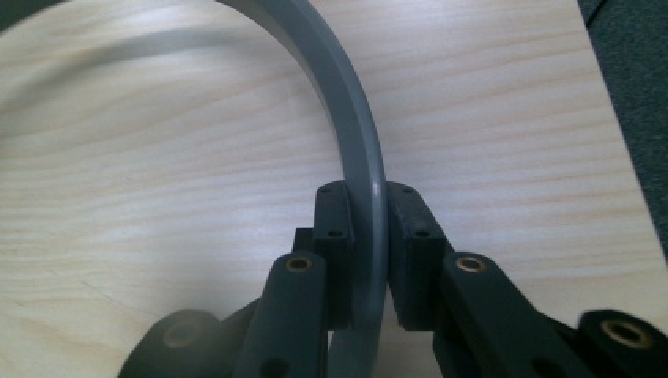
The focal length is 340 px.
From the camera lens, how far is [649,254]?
0.397 ft

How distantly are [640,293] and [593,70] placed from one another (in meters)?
0.092

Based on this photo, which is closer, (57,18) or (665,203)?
(57,18)

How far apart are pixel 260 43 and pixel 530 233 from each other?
154mm

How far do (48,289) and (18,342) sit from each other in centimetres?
2.3

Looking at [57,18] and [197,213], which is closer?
[197,213]

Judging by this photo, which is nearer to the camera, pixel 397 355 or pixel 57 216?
pixel 397 355

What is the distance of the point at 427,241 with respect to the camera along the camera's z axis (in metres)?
0.074

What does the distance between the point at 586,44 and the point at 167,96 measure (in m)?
0.200

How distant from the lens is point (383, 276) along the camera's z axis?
89 millimetres

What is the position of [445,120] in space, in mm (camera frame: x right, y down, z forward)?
(49, -29, 149)

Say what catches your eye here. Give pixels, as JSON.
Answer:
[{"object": "grey ring", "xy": [358, 148]}]

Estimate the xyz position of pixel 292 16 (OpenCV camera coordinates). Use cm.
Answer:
(-1.2, -5.1, 10.2)

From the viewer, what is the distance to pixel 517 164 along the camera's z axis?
13.8 centimetres

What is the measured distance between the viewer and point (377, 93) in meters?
0.158

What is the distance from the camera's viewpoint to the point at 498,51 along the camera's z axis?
0.155 m

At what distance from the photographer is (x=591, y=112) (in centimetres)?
14.0

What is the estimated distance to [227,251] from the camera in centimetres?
14.5
